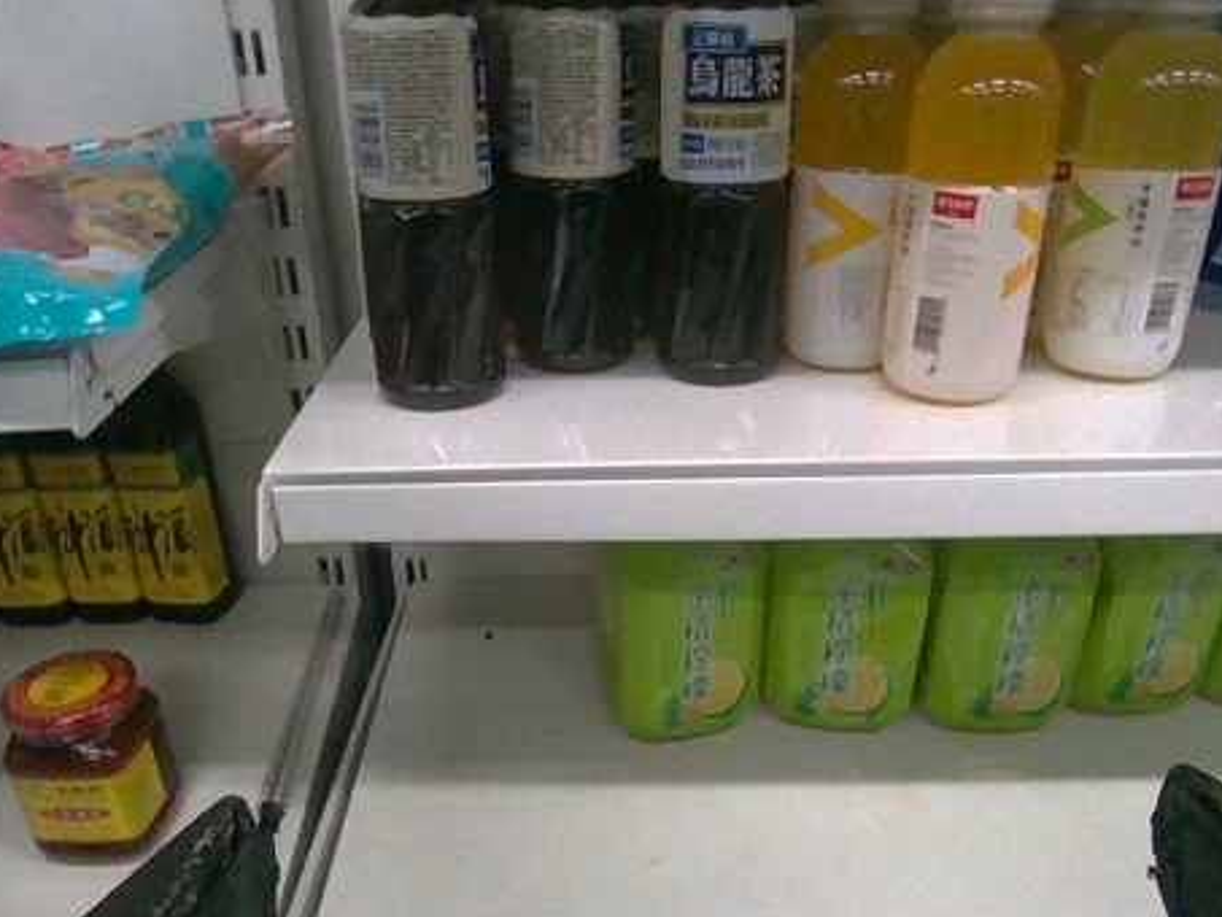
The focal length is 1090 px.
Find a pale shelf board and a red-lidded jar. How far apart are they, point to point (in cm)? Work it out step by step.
Pale shelf board: pixel (66, 384), depth ≈ 44.3 cm
Red-lidded jar: pixel (90, 761), depth ≈ 60.2 cm
Offset in the image plane ≈ 19.4 cm
Depth offset = 60.2 - 44.3 = 15.9 cm
Total distance = sqrt(offset in the image plane^2 + depth offset^2) = sqrt(19.4^2 + 15.9^2) = 25.1 cm
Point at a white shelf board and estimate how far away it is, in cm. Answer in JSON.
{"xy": [546, 875], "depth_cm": 63.2}
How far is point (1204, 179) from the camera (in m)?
0.50
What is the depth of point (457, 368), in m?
0.53
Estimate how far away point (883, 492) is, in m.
0.47
